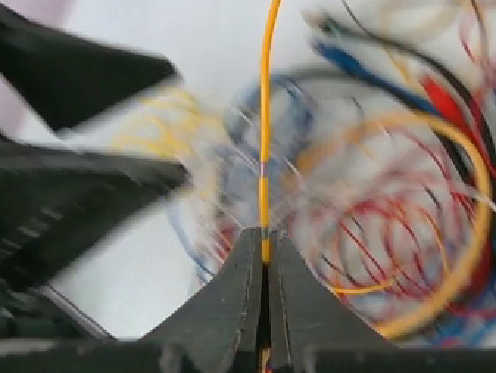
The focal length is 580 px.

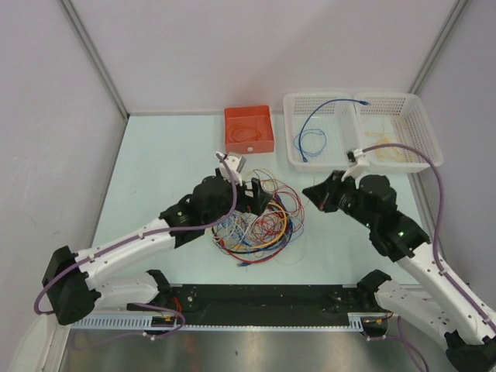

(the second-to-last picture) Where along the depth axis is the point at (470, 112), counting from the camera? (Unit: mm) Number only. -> 383
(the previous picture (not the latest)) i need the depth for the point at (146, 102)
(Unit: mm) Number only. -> 630
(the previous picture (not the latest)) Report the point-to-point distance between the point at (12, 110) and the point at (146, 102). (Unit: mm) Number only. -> 284
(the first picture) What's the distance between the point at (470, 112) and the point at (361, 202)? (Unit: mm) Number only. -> 101
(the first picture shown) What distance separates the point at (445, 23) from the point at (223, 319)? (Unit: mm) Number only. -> 394
